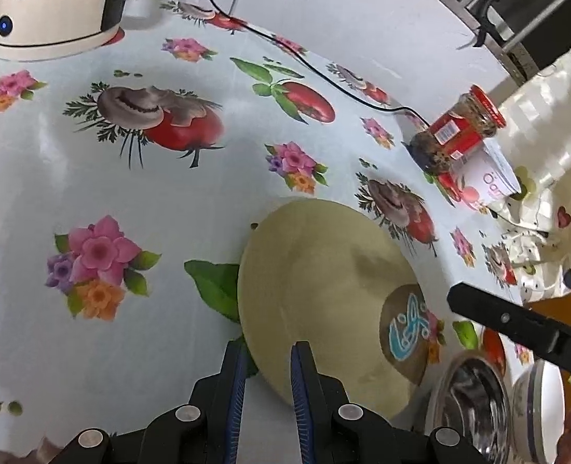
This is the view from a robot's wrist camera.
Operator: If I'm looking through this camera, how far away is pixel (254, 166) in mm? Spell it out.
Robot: Two hundred thirty-three millimetres.
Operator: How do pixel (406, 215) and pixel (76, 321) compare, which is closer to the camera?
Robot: Pixel (76, 321).
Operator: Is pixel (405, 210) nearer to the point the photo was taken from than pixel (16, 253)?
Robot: No.
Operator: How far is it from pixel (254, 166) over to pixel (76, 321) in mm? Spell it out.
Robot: One hundred sixty millimetres.
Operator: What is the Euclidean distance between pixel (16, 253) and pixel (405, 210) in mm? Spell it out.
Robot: Three hundred twenty-six millimetres.
